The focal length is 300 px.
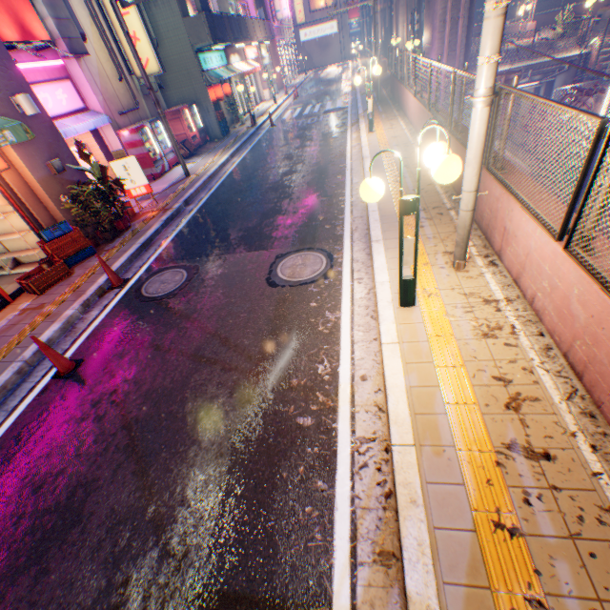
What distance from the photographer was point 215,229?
8.79m

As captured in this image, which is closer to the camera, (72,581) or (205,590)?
(205,590)

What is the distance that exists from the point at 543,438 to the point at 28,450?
20.7ft

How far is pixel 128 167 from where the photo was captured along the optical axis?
9.84 meters

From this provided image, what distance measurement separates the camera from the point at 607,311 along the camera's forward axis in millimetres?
2723

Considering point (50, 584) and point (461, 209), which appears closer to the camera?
point (50, 584)

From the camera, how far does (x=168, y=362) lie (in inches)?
197

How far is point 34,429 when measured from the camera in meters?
4.50

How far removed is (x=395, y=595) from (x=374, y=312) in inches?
131

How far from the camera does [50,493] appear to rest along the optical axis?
12.1 feet

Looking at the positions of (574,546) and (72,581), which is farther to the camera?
(72,581)

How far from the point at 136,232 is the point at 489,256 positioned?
9327mm

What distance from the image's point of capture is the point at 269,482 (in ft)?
10.8

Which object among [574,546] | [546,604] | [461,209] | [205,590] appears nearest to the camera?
[546,604]

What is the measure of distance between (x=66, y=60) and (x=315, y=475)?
1608 cm

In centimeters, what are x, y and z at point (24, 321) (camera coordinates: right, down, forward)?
(-603, 36, 655)

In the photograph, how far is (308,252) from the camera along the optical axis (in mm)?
6781

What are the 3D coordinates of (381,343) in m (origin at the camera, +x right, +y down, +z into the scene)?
(1.04, 0.52, 4.14)

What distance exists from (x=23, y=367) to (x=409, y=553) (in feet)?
21.7

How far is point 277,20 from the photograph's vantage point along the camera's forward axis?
105 feet

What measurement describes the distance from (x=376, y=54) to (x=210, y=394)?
1960cm

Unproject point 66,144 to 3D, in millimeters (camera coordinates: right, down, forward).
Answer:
(-6715, -4517, 8578)

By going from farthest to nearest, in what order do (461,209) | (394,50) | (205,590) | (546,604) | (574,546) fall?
(394,50)
(461,209)
(205,590)
(574,546)
(546,604)
